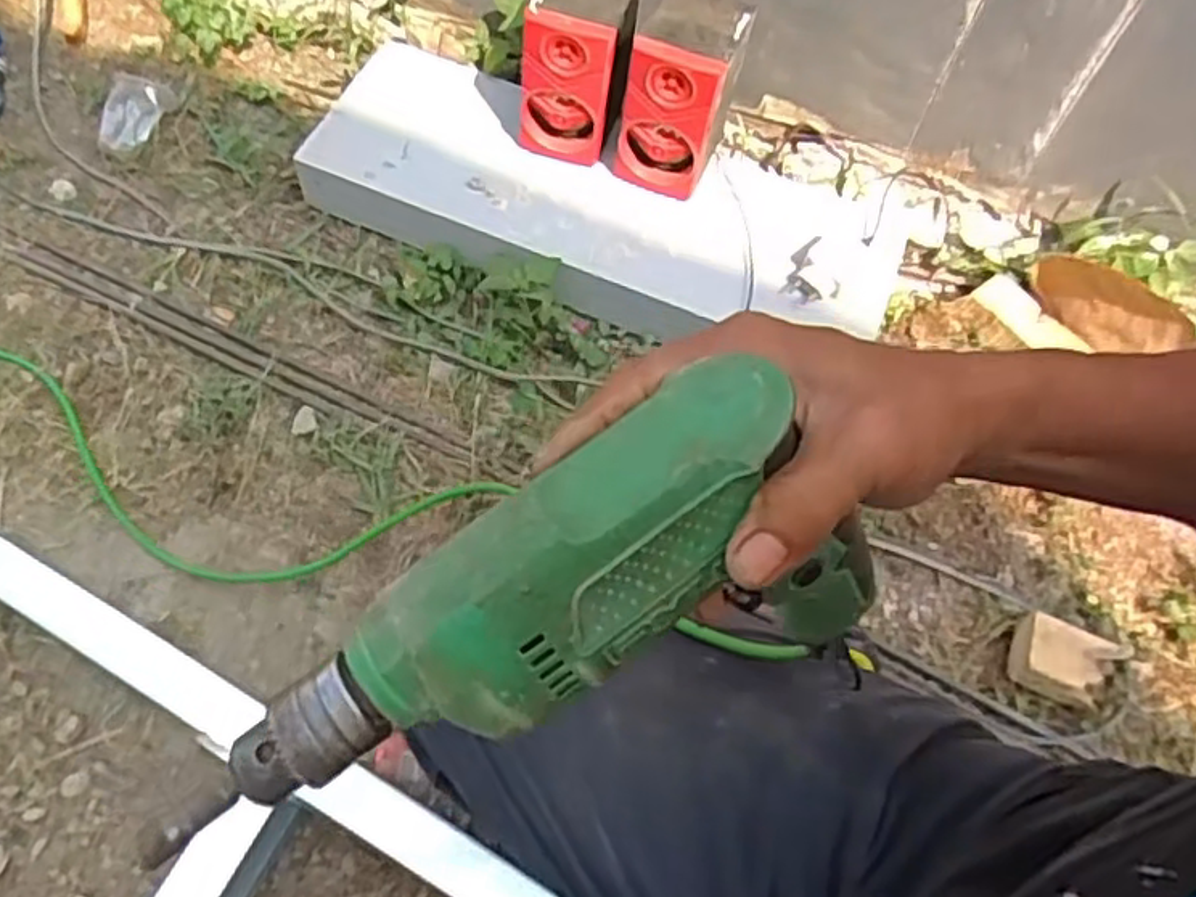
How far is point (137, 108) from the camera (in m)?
1.039
